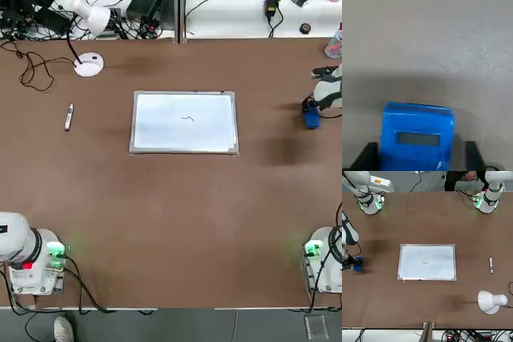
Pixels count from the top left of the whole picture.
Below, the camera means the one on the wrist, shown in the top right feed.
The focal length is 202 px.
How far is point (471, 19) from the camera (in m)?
0.172
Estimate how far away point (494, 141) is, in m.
0.174
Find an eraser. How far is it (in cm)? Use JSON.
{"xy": [416, 143], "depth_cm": 13.8}
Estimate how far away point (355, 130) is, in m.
0.176
